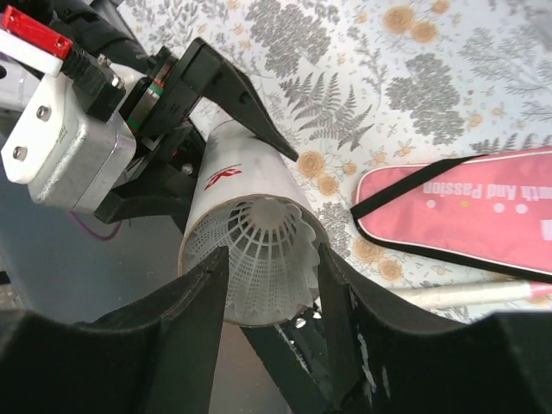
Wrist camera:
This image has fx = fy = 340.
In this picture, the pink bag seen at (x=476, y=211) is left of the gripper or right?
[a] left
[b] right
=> b
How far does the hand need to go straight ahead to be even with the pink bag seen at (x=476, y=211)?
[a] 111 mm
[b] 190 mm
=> b
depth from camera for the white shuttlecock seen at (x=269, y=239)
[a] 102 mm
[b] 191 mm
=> b
